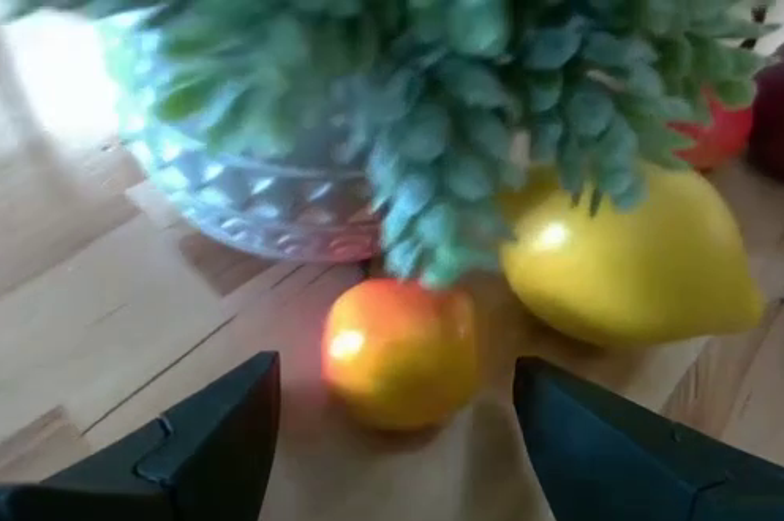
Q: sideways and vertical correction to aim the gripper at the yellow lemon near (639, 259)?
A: Jog 5 cm right and 3 cm up.
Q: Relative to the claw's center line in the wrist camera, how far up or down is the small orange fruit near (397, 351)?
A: Shift 1 cm up to line up.
